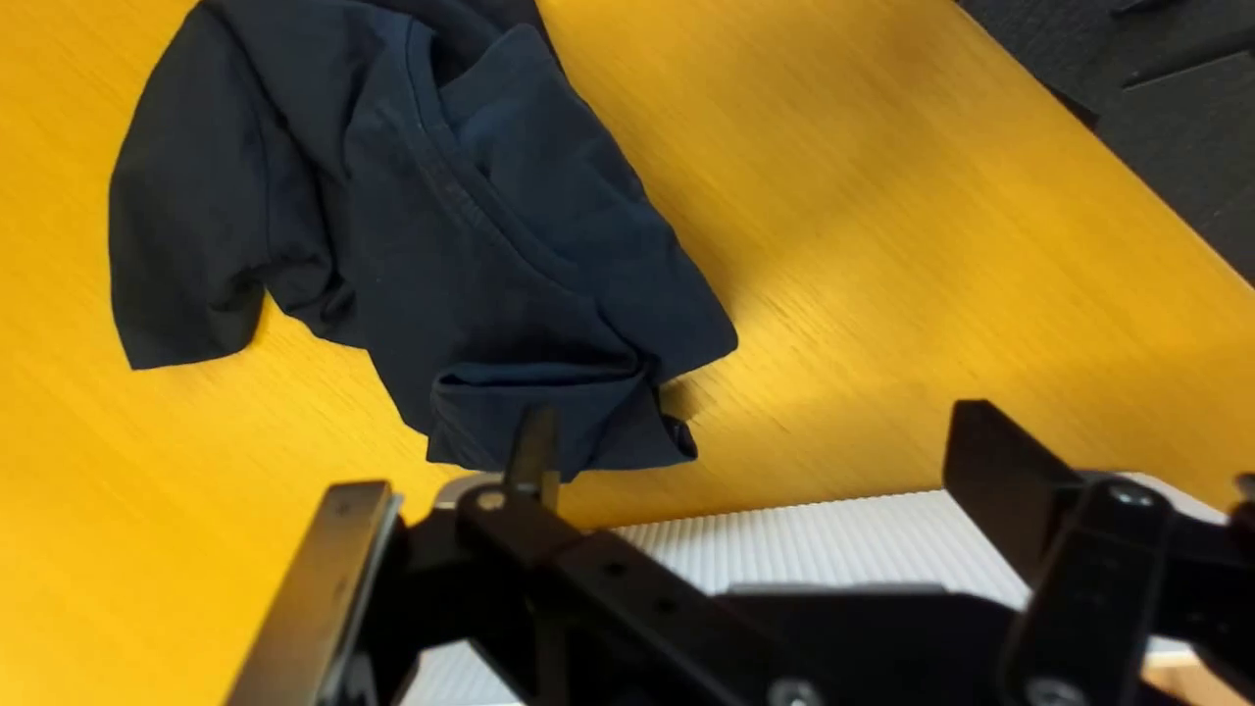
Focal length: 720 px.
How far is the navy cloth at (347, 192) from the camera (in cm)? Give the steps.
True size ≈ 30.9 cm
Edge pixels: (131, 125), (723, 310)
Apparent size = √((723 - 131)² + (310 - 125)²) = 620 px
Distance = focal length · true size / apparent size = 720 · 30.9 / 620 = 35.9 cm
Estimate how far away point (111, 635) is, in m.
0.472
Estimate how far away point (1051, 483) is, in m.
0.120
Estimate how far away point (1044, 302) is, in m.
0.362
